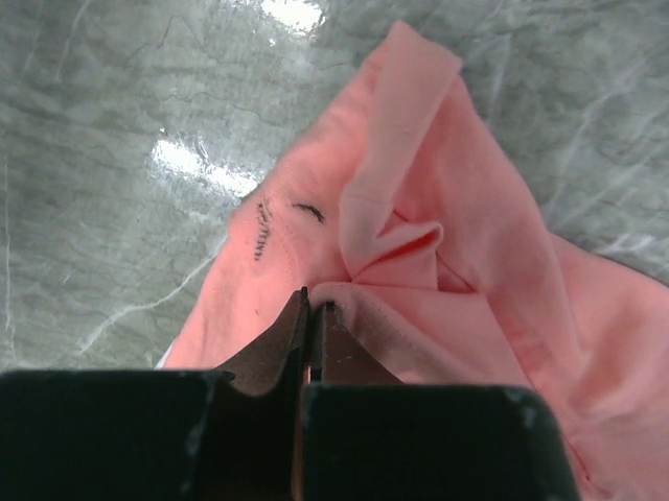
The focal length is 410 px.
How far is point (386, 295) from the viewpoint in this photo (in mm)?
147

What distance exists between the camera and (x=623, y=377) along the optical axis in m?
0.174

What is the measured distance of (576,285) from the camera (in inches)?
6.34

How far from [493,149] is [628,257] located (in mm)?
78

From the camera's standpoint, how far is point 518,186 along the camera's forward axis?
0.139 metres

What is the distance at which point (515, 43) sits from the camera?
0.426ft

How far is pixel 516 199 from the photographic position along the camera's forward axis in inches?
5.53

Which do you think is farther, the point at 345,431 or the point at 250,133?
the point at 250,133

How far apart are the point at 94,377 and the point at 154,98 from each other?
0.440ft

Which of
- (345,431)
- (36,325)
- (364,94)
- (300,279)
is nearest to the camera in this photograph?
(345,431)

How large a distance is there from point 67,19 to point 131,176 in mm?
54

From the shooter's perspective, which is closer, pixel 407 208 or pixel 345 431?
pixel 345 431

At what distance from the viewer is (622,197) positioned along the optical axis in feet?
0.493

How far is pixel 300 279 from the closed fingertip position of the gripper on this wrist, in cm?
1.1

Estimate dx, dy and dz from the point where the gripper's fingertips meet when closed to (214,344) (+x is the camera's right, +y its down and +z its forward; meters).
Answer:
(-0.046, 0.023, 0.029)

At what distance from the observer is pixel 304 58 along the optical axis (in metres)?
0.135

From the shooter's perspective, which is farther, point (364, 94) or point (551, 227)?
point (551, 227)

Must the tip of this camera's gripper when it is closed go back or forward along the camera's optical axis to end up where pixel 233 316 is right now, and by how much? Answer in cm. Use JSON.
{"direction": "forward", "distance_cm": 2.6}

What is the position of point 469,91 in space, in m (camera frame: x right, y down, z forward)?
(0.046, -0.055, 0.137)

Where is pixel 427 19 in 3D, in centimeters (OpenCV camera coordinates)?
(3.0, -7.4, 12.8)

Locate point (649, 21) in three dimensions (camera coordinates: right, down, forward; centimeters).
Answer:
(9.8, -7.2, 12.6)

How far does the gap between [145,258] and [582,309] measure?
182mm

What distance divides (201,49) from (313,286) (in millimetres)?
90

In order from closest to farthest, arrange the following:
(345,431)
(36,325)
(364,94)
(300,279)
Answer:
(345,431) → (364,94) → (300,279) → (36,325)

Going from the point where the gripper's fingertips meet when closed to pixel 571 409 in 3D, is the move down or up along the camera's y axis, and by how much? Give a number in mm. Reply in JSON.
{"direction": "down", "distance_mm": 55}

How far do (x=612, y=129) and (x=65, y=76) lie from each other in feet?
0.627

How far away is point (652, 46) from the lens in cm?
12.8
